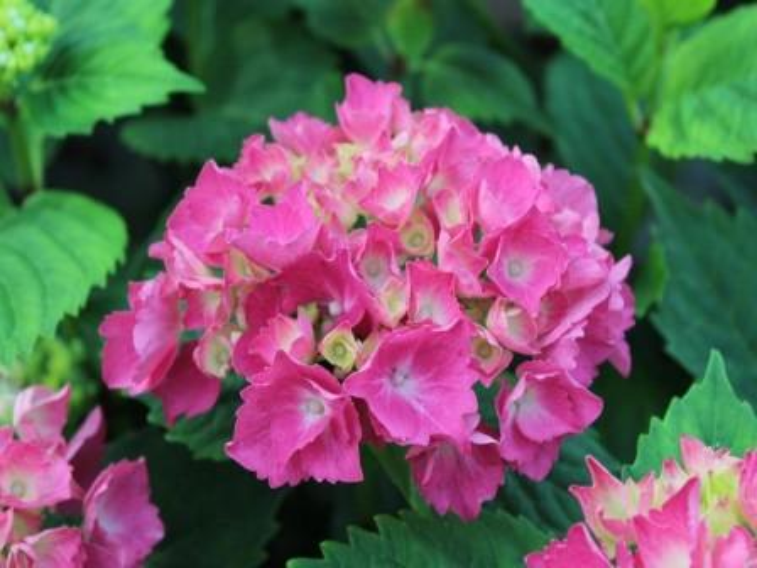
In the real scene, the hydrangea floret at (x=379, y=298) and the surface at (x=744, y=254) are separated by 23.0 centimeters, point to point.
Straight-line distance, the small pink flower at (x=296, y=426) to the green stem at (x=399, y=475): 7.8 centimeters.
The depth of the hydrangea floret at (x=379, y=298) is 59.3 centimeters.
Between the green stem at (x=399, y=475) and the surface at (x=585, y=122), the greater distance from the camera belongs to the surface at (x=585, y=122).
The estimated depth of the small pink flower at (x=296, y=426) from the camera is 58.7 centimeters.
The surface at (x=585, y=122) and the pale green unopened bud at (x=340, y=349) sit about 32.7 centimeters from each other.
